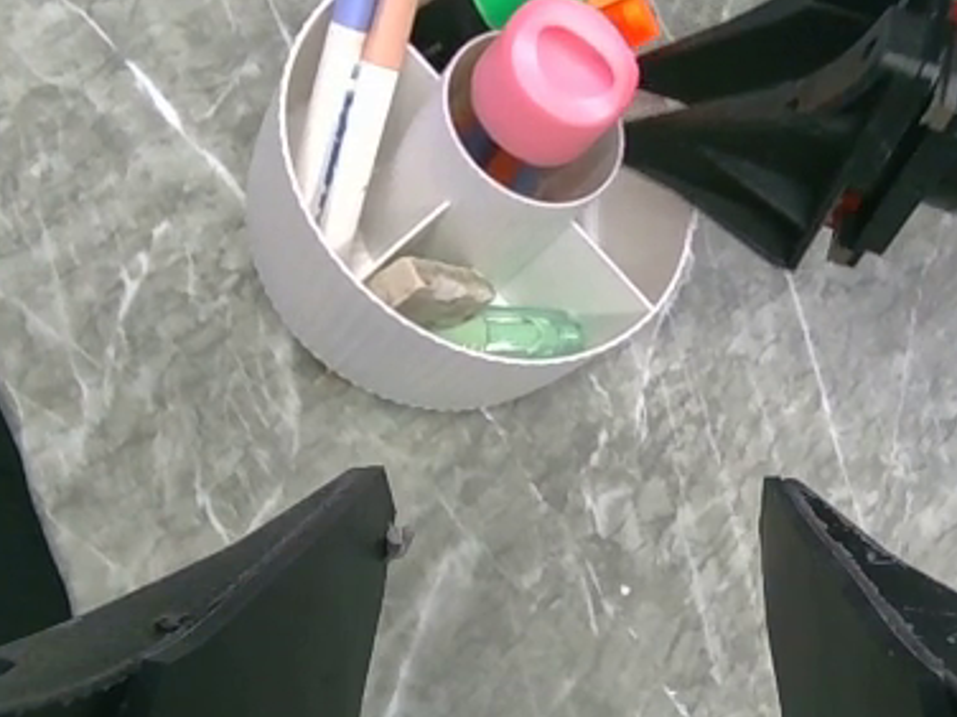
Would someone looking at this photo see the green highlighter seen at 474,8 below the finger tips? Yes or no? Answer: no
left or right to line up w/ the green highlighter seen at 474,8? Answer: left
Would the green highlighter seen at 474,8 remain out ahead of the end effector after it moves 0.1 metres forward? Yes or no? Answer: yes
